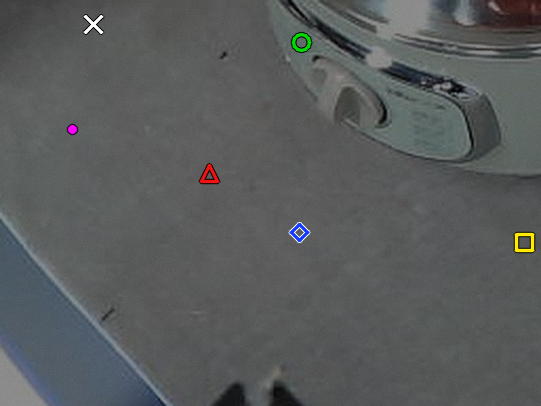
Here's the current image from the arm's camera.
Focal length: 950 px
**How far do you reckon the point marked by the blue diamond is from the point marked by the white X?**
18.5 cm

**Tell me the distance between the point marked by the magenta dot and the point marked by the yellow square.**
25.5 cm

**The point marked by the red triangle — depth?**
50.7 cm

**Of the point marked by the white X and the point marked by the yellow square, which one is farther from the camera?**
the point marked by the white X

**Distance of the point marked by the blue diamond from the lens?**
48.3 cm

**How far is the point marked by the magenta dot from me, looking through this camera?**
53.7 cm

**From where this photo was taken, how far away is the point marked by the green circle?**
40.9 cm

